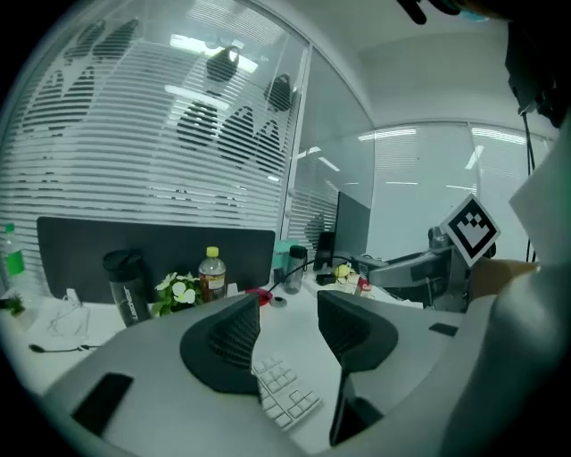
<question>Pick the farther one: the spot at pixel x=235, y=333 or the spot at pixel x=184, y=169.</question>
<answer>The spot at pixel x=184, y=169 is the more distant one.</answer>
<question>Camera distance of the spot at pixel x=294, y=171 (m)?</question>
<answer>Roughly 0.555 metres.</answer>
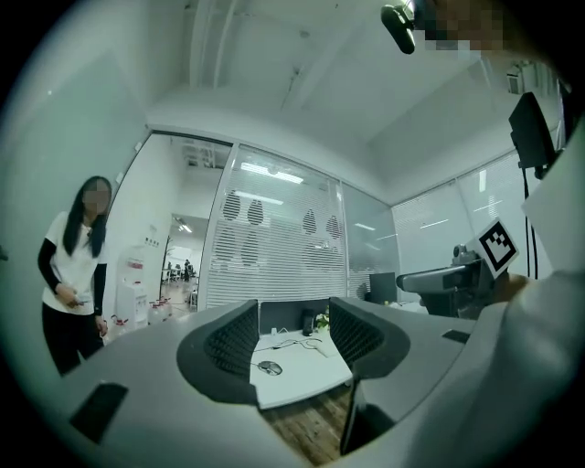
<question>Pick the farther one: the spot at pixel x=291, y=123 or the spot at pixel x=409, y=231.</question>
<answer>The spot at pixel x=409, y=231 is the more distant one.</answer>
<question>Camera distance of the spot at pixel x=177, y=166 (m)?</question>
<answer>Roughly 1.965 metres.</answer>
